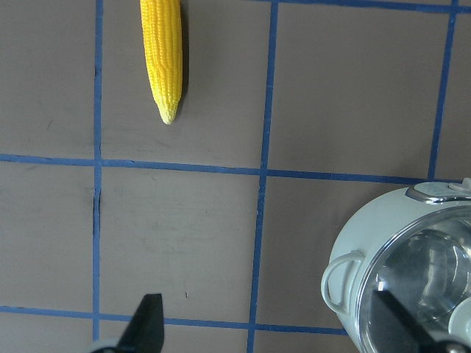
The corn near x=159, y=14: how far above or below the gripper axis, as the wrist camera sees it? up: 23.3 cm
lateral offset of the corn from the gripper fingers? left: 11.1 cm
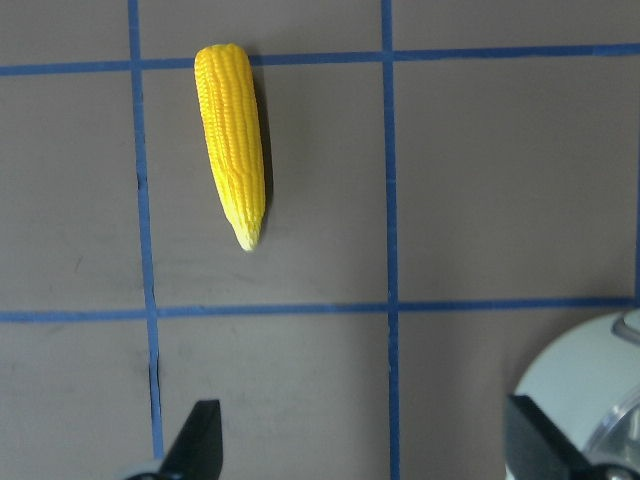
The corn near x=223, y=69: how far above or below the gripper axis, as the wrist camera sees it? up: 18.0 cm
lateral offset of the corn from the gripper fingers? left: 9.8 cm
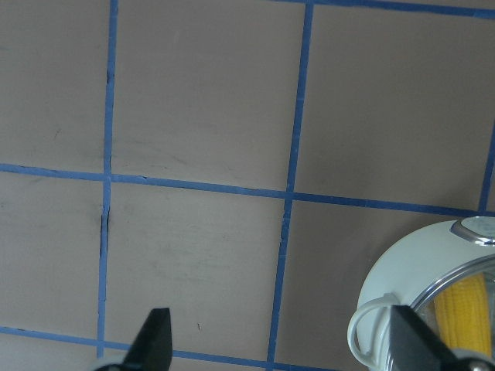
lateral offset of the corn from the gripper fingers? right: 20.6 cm
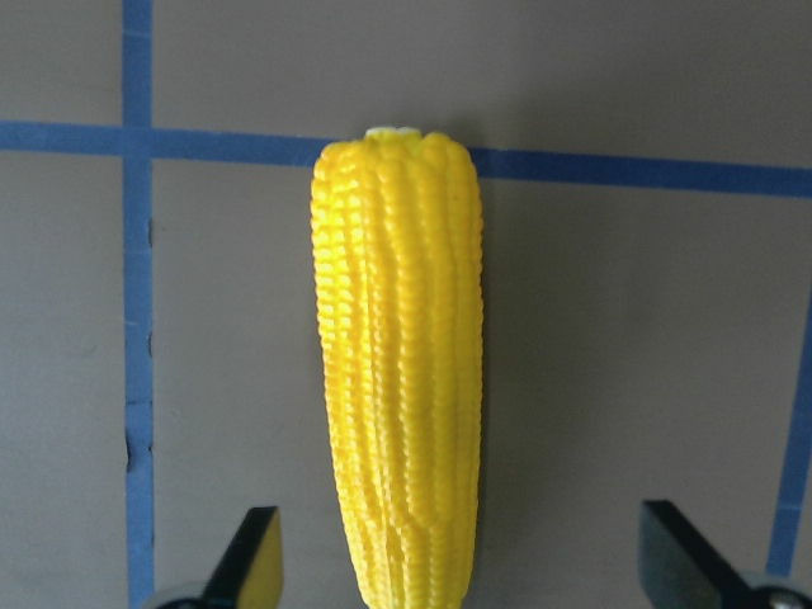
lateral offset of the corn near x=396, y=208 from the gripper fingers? left: 1.6 cm
